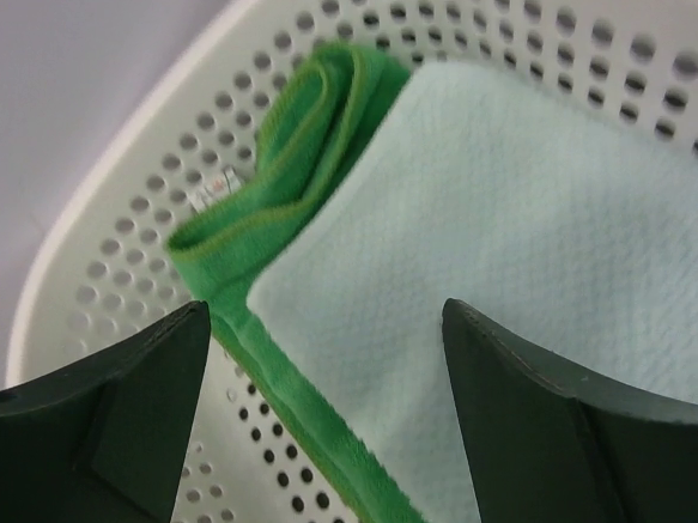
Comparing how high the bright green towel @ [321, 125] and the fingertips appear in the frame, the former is higher.
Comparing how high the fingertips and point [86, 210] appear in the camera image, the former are lower.
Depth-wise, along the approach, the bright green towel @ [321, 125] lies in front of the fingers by 81mm.
